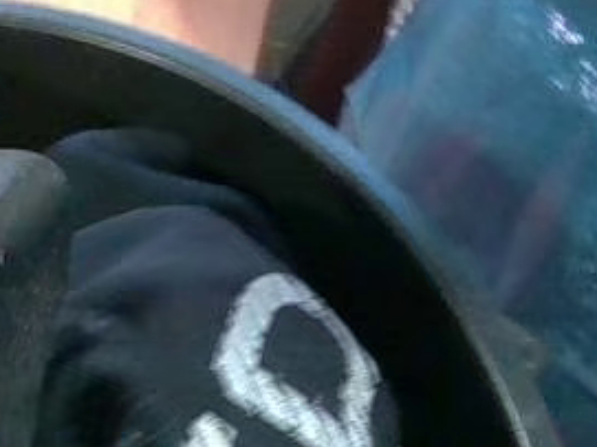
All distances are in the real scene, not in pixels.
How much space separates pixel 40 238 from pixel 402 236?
0.176 meters

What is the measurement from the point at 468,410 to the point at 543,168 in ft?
0.895

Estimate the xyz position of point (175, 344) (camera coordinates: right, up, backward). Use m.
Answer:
(-0.022, -0.021, -0.162)

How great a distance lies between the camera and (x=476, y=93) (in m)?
0.488

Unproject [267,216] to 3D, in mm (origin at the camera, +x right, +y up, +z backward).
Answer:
(-10, 2, -272)

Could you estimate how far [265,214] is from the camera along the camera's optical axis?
0.273 meters

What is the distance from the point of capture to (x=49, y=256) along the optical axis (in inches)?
3.44

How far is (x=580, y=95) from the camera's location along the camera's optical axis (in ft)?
1.453

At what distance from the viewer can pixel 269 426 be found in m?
0.159

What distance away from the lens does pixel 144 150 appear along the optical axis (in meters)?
0.261

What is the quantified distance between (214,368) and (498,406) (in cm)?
9.1

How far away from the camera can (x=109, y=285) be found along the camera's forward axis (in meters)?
0.168

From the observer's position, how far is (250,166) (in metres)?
0.275

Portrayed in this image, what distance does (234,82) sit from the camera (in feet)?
0.909

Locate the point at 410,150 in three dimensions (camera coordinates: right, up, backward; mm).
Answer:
(68, 45, -548)
